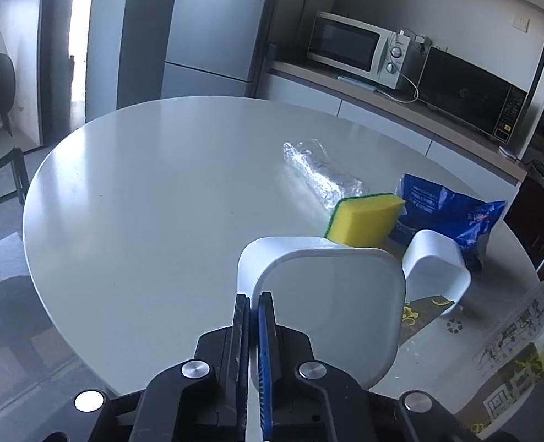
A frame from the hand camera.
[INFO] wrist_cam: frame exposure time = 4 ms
Is the round table at (x=148, y=201) further away from the camera than point (x=387, y=351)? Yes or no? yes
I need to know if the white plastic cup at (x=330, y=300) is closer than 300 mm to the camera. Yes or no? yes
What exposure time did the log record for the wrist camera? The log recorded an exposure time of 4 ms.
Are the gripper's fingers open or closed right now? The fingers are nearly closed.
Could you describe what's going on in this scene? A robot gripper is over a pale round table, with a white cup-like container right at its fingers. Nearby on the table are a yellow and green sponge, a blue packet, some crumpled clear plastic and another white container. A counter with microwave-style ovens is in the background.
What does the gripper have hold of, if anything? A white cup-like container
